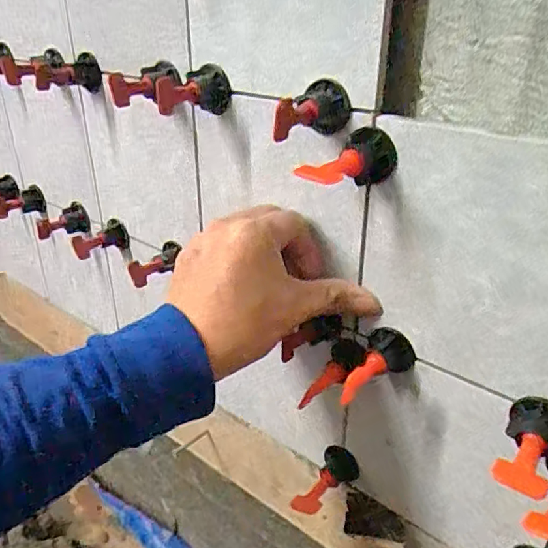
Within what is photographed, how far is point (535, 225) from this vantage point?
258 millimetres

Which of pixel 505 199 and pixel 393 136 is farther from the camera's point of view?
pixel 393 136

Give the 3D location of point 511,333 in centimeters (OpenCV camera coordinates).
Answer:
(13.4, 3.4, 29.2)

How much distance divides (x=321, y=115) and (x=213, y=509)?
543 mm

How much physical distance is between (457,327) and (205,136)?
0.720 feet

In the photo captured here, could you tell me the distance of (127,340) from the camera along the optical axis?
0.963 feet

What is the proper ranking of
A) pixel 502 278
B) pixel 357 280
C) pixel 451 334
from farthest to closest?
pixel 357 280 > pixel 451 334 > pixel 502 278

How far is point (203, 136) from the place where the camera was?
0.38 meters

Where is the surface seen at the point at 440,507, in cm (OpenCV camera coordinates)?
(12.2, 17.1, 38.1)

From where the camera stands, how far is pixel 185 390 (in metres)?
0.30

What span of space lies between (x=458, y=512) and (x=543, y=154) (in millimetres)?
257

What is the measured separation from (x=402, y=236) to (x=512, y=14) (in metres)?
0.13

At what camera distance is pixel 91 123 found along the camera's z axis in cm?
49.3

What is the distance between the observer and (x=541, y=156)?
24.8cm

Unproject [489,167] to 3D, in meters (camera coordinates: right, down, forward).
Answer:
(0.109, -0.054, 0.264)

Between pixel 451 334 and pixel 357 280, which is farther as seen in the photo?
pixel 357 280

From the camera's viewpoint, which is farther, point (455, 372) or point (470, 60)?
point (455, 372)

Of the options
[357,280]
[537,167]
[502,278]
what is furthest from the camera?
[357,280]

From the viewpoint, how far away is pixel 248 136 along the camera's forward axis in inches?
14.30

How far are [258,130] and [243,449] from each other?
1.049ft

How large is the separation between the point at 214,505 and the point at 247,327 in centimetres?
44.1

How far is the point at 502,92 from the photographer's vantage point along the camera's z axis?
0.27 meters

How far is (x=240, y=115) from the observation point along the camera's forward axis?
35.8 centimetres
